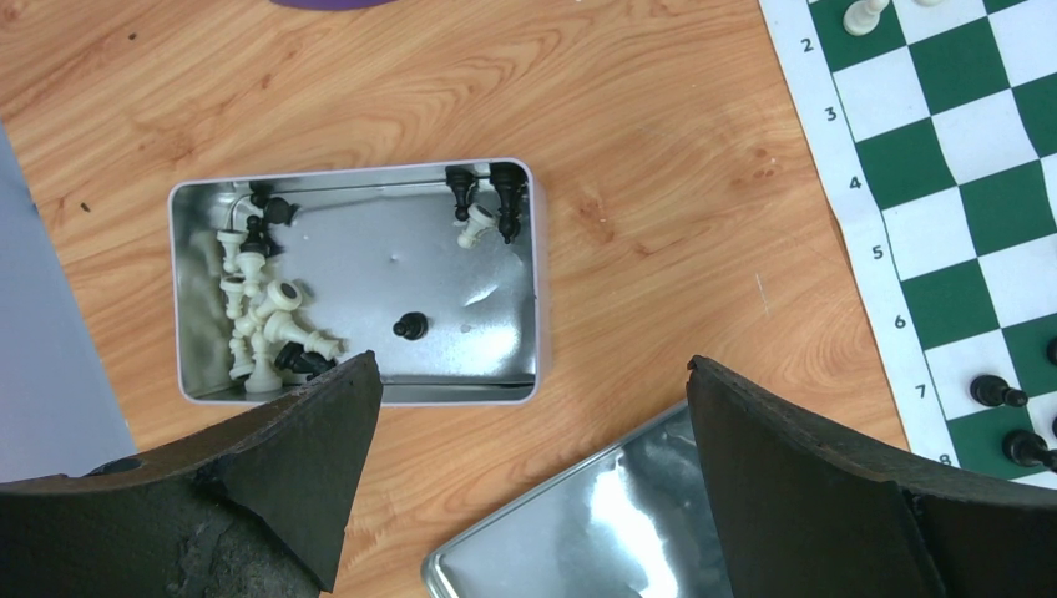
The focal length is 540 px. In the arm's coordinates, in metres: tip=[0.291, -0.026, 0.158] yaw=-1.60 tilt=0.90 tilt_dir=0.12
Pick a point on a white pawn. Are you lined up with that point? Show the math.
White pawn: at (483, 221)
Where the gripper would land if lowered vertically: (581, 334)
Offset right in the image ≈ -0.052 m
Offset up in the image ≈ 0.060 m
Image right, in the arm's axes = (cos(yaw), sin(yaw)) = (cos(-1.60), sin(-1.60)) = (-0.029, -1.000)
Image up, in the arm's axes = (-sin(yaw), cos(yaw)) = (1.000, -0.029)
Move = offset right * image right + offset up * image up = -0.052 * (-0.029, -1.000) + 0.060 * (1.000, -0.029) = (0.062, 0.050) m
Target = tip + move = (0.291, -0.026) + (0.062, 0.050) = (0.353, 0.024) m
Length of the move = sqrt(0.062^2 + 0.050^2) = 0.080 m
Lined up (within 0.02 m)? 0.080 >= 0.02, so no
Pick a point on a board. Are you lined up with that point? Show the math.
Board: at (926, 96)
Where the gripper would land if lowered vertically: (581, 334)
Offset right in the image ≈ 0.170 m
Offset up in the image ≈ 0.122 m
Image right, in the arm's axes = (cos(yaw), sin(yaw)) = (cos(-1.60), sin(-1.60)) = (-0.029, -1.000)
Image up, in the arm's axes = (-sin(yaw), cos(yaw)) = (1.000, -0.029)
Move = offset right * image right + offset up * image up = 0.170 * (-0.029, -1.000) + 0.122 * (1.000, -0.029) = (0.117, -0.174) m
Target = tip + move = (0.291, -0.026) + (0.117, -0.174) = (0.408, -0.200) m
Length of the move = sqrt(0.117^2 + (-0.174)^2) = 0.210 m
Lined up (within 0.02 m)? 0.210 >= 0.02, so no
